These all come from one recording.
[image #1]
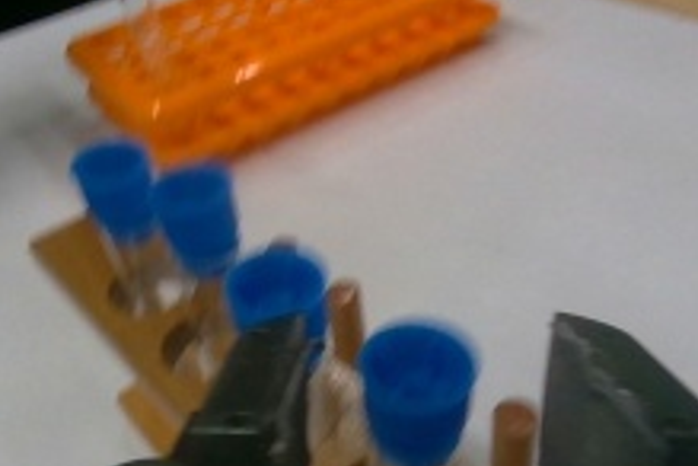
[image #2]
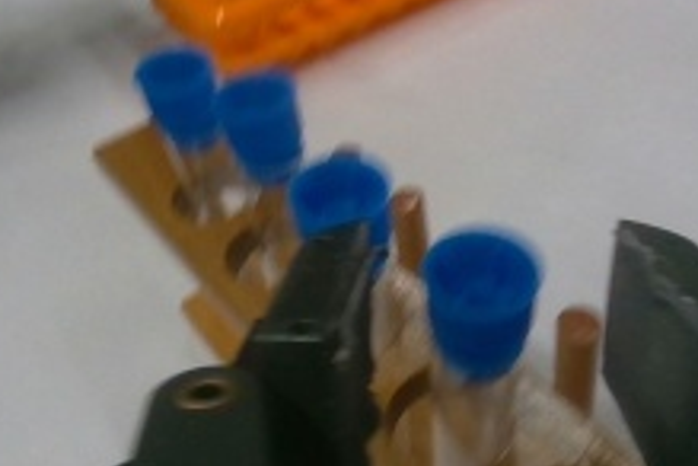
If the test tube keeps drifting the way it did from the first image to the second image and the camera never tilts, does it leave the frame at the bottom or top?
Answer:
top
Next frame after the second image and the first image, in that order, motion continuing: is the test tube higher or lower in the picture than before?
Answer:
lower
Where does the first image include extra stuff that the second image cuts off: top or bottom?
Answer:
top
